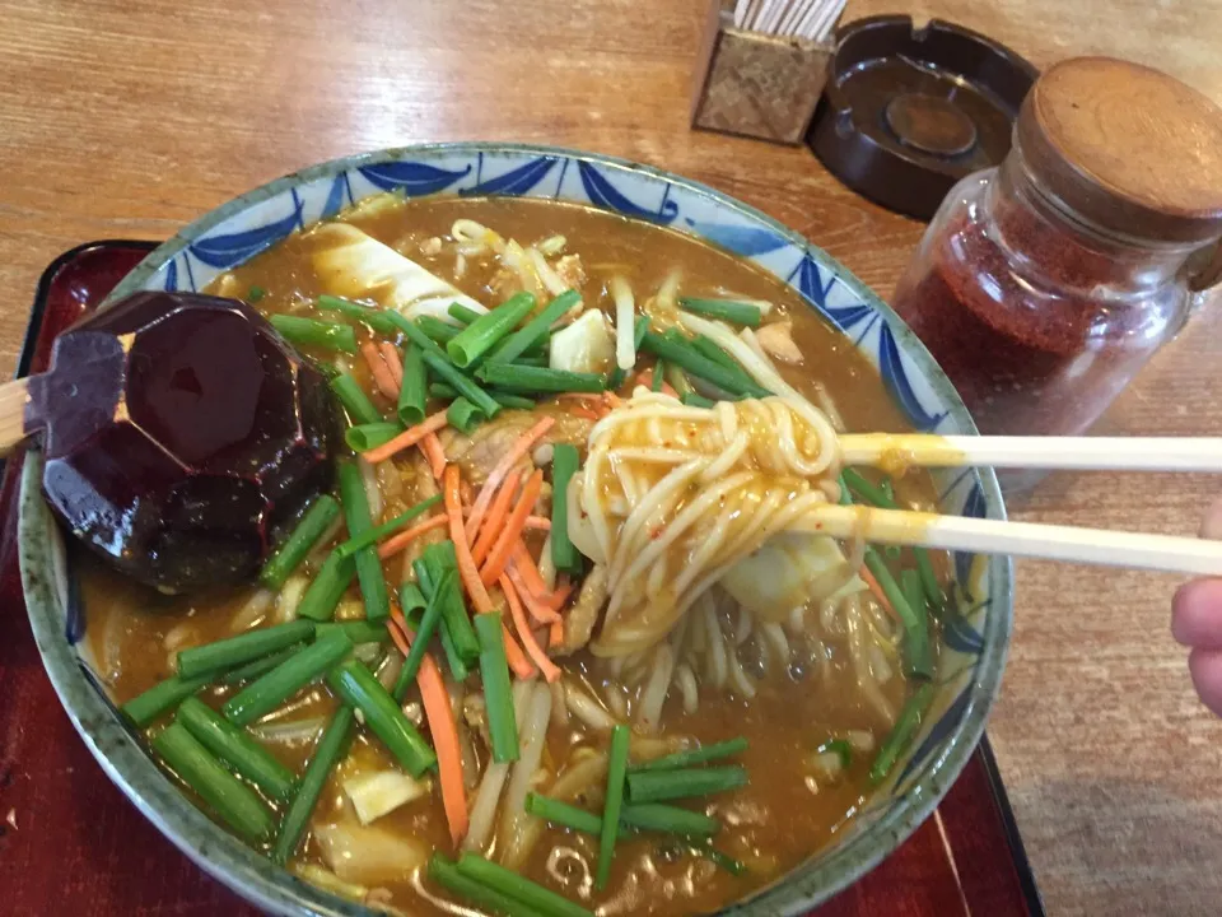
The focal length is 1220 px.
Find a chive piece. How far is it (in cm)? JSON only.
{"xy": [612, 803], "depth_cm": 26.8}
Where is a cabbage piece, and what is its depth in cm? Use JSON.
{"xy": [381, 274], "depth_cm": 35.0}
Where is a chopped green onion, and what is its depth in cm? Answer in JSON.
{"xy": [364, 554], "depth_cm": 28.8}
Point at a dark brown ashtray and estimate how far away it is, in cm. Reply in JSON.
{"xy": [915, 110], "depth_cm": 46.8}
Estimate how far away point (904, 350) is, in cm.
34.0
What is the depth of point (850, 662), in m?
0.311
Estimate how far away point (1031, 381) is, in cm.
34.6
